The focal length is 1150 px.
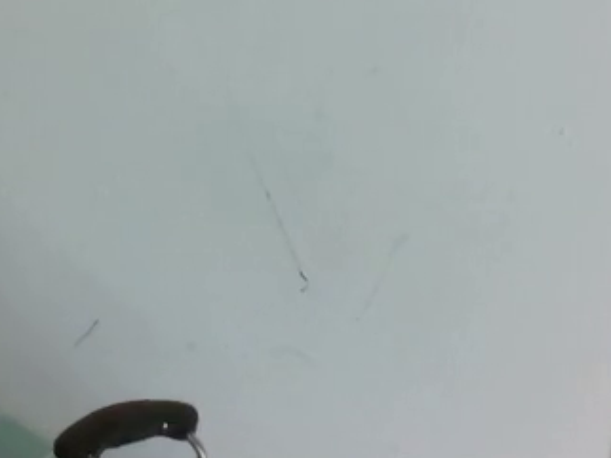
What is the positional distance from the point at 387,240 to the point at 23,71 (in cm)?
24.7

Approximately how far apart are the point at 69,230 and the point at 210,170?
0.378ft

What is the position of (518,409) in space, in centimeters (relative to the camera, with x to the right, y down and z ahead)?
(11.2, 9.6, 62.7)

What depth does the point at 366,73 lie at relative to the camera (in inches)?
23.77

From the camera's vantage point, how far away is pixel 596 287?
1.931 ft

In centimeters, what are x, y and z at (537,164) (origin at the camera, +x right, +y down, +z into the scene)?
(11.5, -3.2, 58.0)

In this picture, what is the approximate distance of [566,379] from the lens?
2.004ft

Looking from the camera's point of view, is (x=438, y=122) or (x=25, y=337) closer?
(x=438, y=122)

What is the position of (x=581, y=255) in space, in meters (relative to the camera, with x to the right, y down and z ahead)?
(0.137, 0.013, 0.586)

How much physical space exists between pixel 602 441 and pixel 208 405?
0.235 m

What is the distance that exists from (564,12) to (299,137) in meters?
0.157

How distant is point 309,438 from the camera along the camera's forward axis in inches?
27.15

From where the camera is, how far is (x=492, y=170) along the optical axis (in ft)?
1.939

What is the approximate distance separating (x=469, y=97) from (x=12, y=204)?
31.0 cm

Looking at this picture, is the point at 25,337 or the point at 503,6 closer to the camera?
the point at 503,6

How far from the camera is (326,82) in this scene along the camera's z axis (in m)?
0.615

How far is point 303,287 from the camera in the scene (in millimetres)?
658

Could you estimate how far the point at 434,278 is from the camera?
623 millimetres

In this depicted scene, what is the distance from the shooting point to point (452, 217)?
60.8 centimetres

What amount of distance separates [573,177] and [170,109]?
22.9 centimetres
